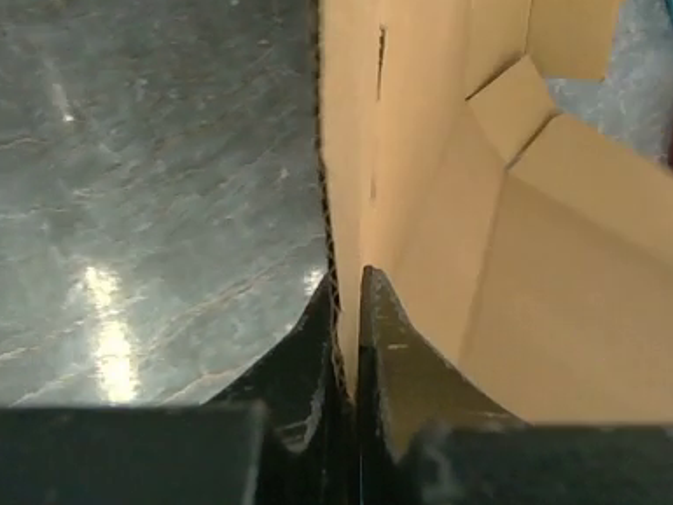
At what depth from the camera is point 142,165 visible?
1.105 feet

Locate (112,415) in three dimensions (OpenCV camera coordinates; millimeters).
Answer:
(-11, 8, 36)

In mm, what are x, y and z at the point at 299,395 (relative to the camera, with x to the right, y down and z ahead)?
(-4, 17, 83)

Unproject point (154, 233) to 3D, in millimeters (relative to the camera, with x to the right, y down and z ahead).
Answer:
(-91, -10, 349)

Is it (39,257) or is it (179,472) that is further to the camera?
(39,257)

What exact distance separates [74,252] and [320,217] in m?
0.142

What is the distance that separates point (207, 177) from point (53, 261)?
0.085 meters

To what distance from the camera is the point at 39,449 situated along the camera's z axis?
3.5 cm

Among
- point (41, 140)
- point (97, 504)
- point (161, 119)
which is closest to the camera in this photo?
point (97, 504)

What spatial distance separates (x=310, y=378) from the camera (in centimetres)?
8.9

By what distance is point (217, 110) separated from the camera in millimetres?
354

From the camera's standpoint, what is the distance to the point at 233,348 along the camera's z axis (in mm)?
393

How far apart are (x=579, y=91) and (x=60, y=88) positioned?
399 mm

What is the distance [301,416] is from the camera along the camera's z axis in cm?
7.5

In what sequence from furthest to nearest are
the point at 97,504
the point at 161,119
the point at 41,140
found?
the point at 161,119 → the point at 41,140 → the point at 97,504

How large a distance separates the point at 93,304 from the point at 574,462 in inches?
13.07

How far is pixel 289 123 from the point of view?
15.03 inches

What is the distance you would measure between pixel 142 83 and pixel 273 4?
0.084 m

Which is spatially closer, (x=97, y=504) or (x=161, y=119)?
(x=97, y=504)

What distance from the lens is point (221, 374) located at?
393 millimetres

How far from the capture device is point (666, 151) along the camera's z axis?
2.104 feet

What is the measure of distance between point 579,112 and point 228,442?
560 millimetres

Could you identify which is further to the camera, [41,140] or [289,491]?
[41,140]
